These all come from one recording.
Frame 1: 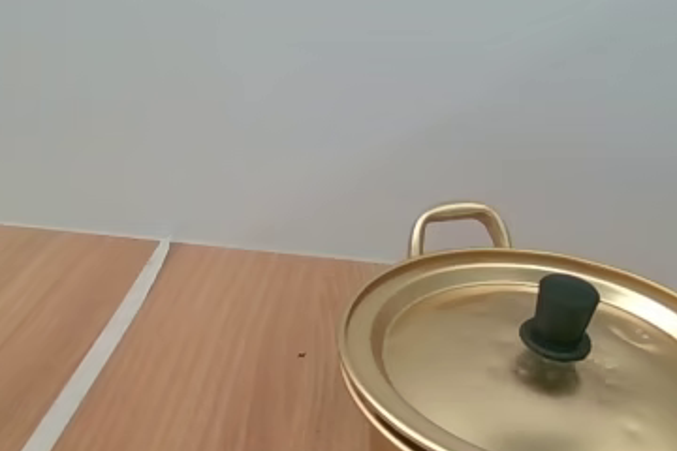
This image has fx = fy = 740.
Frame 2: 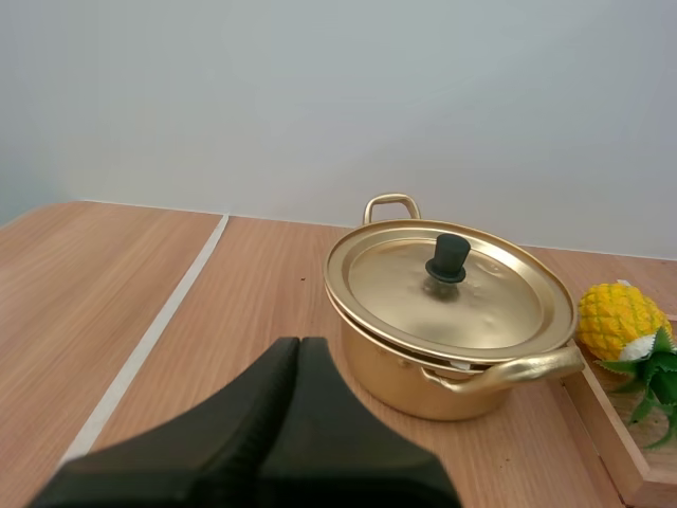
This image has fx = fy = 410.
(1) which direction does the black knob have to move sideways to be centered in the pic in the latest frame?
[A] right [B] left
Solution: [B]
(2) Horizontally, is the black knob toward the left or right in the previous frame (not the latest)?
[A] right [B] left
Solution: [A]
